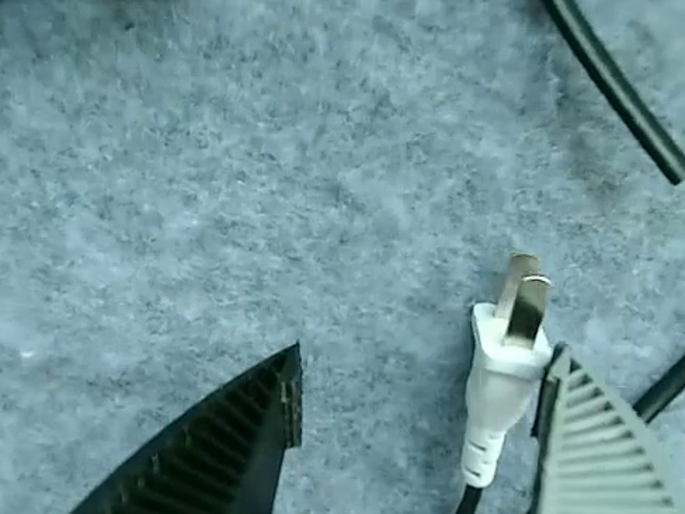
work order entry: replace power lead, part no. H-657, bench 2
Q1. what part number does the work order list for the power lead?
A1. the work order lists part number H-657.

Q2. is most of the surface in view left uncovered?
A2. yes, most of the surface is bare.

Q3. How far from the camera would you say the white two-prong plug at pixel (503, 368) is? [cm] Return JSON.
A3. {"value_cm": 12.5}

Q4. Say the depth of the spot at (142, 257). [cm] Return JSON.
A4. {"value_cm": 13.6}

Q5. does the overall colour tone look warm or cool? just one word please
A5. cool

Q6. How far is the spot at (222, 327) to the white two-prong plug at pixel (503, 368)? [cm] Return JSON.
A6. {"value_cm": 6.1}

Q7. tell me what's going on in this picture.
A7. a white plug with two flat metal prongs is lying on a mottled grey-blue surface, with its prongs pointing toward the top of the photo. two ribbed gripper fingers reach in from the bottom, and the right one is right beside the plug. parts of a black cable or tube show along the right side.

